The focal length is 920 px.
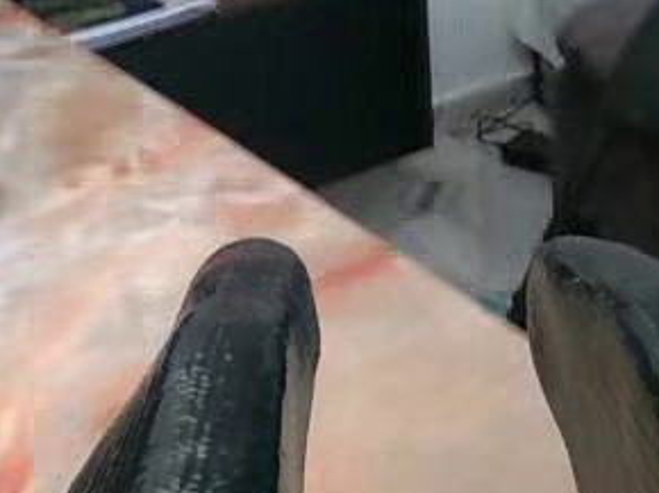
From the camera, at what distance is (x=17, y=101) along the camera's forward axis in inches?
22.01

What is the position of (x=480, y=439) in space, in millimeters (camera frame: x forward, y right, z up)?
(262, 43, -55)

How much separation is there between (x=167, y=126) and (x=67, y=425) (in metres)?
0.242

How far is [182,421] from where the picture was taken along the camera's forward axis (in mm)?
65

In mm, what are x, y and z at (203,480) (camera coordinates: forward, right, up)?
(61, -8, -15)

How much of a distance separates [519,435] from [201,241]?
16.9cm

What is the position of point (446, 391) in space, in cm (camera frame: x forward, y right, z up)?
(28.2, 3.6, -4.4)

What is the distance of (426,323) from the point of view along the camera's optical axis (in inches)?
12.33

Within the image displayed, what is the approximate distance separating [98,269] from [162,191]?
0.220ft

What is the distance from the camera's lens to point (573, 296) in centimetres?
8.7

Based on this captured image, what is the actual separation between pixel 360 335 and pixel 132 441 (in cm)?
24.8

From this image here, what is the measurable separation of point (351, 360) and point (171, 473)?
240 millimetres

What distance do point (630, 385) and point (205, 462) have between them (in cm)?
3.4

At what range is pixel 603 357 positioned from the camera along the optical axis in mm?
79

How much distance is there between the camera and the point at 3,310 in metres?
0.349

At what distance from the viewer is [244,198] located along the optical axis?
40.9cm

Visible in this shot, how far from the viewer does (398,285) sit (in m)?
0.336

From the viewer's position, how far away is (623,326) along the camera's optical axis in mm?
75
